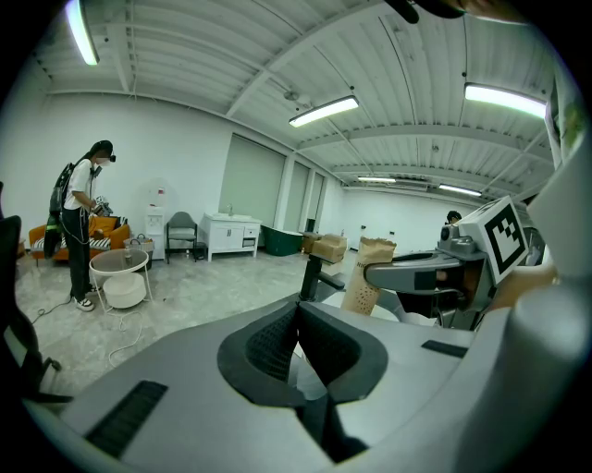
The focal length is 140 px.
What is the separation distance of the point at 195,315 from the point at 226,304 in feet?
1.230

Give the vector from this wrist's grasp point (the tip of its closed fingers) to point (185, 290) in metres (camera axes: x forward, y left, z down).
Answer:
(1.350, 1.453, 0.655)

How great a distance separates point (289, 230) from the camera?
15.259 feet

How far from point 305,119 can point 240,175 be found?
1895mm

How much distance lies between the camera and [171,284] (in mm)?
1473

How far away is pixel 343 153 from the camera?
3710 millimetres

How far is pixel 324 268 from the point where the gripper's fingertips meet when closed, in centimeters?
350.9

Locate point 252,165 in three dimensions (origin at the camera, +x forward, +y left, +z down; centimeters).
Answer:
(314.8, 111.4, -173.0)

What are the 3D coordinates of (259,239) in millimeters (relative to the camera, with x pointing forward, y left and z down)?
(3642, 1006, 102)

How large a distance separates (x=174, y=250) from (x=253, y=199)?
85.93 inches

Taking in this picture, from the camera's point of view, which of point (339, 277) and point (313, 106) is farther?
point (313, 106)

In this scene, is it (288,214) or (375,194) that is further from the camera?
(375,194)

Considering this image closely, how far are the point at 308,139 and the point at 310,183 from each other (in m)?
1.533

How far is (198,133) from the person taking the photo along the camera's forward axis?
2024mm

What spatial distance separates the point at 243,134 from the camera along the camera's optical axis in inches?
106.22

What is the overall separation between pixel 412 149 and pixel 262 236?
434.6cm

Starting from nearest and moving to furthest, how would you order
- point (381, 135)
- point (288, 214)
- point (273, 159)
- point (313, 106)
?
1. point (313, 106)
2. point (381, 135)
3. point (273, 159)
4. point (288, 214)

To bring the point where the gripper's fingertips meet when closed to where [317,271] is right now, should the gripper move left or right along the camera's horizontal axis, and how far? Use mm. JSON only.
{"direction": "right", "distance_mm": 67}

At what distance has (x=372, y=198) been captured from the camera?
5.239m

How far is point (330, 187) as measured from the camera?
207.40 inches

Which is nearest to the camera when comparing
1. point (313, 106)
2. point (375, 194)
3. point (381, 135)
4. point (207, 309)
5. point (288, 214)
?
point (207, 309)

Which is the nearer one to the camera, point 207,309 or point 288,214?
point 207,309

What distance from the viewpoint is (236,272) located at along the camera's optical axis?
2253mm

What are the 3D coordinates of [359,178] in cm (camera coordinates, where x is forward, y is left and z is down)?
(460.5, -223.3, -206.7)

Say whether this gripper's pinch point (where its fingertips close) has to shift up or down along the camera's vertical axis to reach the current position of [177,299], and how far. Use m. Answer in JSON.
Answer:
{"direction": "down", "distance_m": 0.699}

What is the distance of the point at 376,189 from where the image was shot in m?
4.954

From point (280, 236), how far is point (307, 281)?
2.863 m
